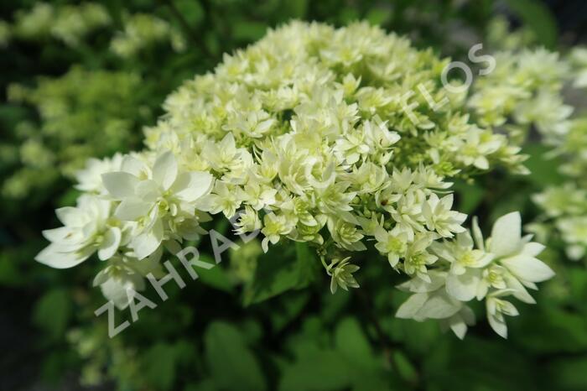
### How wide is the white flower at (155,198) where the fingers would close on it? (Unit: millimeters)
27 mm

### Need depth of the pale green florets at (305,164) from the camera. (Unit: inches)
6.4 in

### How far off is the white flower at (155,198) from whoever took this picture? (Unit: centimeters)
16.2 cm

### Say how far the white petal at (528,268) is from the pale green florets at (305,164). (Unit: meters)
0.074 m

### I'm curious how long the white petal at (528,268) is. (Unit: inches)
0.6 in

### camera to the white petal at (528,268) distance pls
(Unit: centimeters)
17.0 cm

